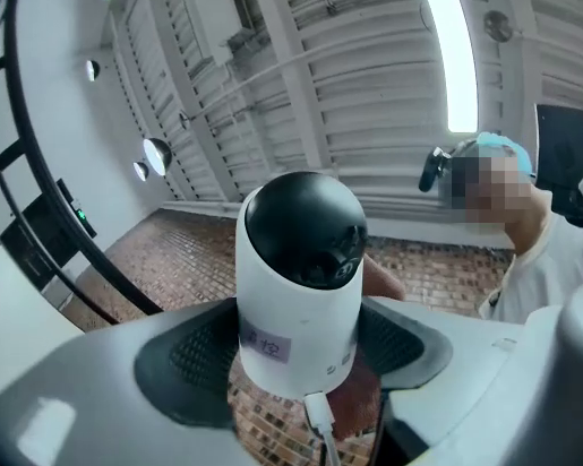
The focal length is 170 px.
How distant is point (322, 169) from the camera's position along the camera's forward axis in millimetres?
1591

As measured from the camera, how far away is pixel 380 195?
1.393 meters

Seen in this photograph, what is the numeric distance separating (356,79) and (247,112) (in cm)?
119.0

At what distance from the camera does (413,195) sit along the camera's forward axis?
4.029 feet

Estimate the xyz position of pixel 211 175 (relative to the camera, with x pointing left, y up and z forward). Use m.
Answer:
(1.383, 0.955, 2.670)

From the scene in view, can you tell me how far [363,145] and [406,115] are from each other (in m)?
0.507

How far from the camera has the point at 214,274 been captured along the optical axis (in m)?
1.719

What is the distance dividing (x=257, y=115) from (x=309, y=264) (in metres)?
2.248

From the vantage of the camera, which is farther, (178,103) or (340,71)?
(178,103)

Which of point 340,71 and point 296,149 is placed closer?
point 340,71

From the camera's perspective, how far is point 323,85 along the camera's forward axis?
1.282m

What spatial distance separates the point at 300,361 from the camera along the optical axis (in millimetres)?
71

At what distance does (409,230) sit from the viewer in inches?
54.09

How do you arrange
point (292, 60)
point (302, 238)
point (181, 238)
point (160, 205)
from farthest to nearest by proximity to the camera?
point (160, 205)
point (181, 238)
point (292, 60)
point (302, 238)

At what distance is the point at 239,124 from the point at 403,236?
2.401 m

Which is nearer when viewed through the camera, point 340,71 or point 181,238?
point 340,71

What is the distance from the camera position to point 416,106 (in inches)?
40.43

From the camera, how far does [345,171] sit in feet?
4.627

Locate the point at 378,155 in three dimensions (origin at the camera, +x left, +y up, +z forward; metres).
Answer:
(-0.889, 0.782, 1.502)

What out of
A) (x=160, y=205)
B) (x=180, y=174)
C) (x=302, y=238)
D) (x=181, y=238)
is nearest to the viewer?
(x=302, y=238)

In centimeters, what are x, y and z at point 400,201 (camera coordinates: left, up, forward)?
(-96.6, 26.4, 133.3)

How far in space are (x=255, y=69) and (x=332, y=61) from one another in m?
0.888

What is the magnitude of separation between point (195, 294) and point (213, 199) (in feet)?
8.888
